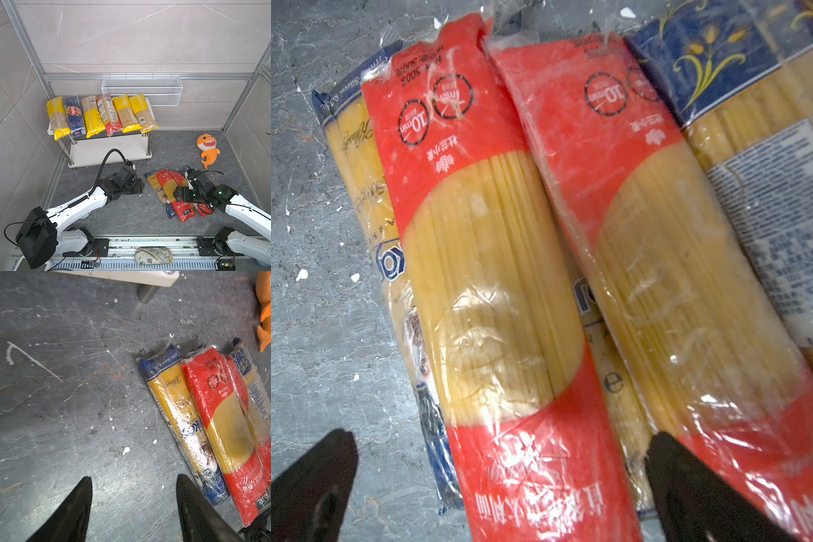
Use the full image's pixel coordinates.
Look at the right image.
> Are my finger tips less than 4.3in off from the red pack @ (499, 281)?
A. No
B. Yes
B.
